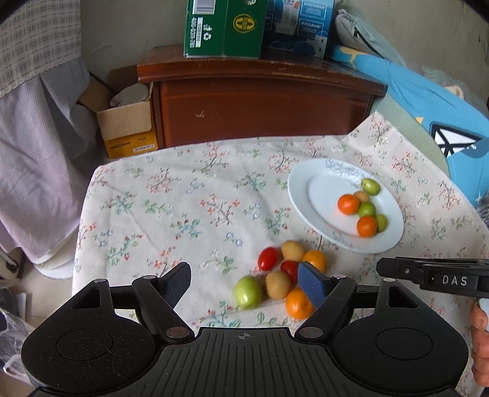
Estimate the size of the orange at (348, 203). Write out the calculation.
Physical size ≈ 3.0 cm
Opposite edges: (344, 214), (352, 194)
Size in pixels = √((352 − 344)² + (214 − 194)²) = 22 px
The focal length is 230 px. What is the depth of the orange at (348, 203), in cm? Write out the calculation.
Depth = focal length × physical size / size in pixels = 230 × 3.0 / 22 = 31.4 cm
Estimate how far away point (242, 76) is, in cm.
30.8
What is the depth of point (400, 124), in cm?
37.6
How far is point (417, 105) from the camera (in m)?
0.320
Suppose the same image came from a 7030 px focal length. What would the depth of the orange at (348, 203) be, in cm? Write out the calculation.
Depth = focal length × physical size / size in pixels = 7030 × 3.0 / 22 = 958.6 cm
